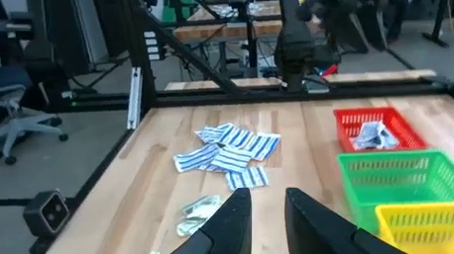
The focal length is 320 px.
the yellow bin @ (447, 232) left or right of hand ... right
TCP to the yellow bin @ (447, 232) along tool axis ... 21.8 cm
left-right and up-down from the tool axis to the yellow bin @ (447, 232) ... right 22.4 cm / down 16.6 cm
